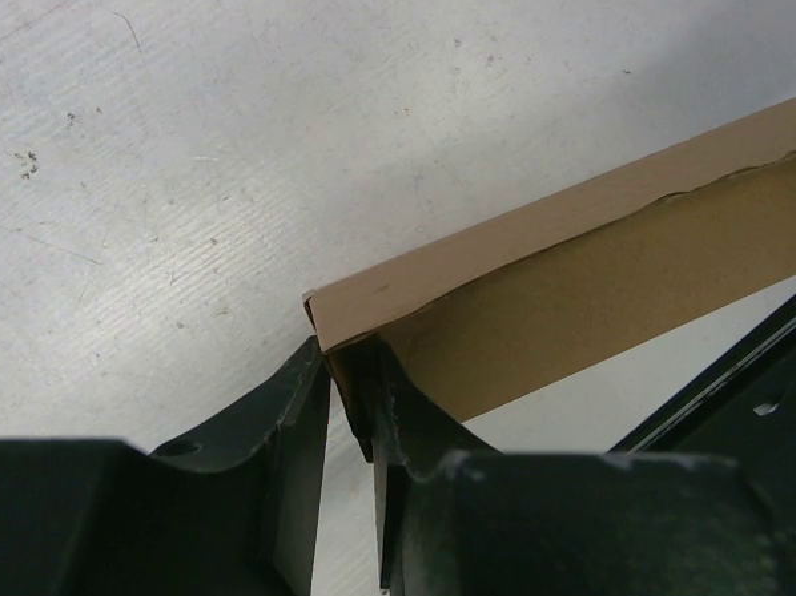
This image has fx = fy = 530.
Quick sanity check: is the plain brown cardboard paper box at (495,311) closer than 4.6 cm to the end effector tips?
no
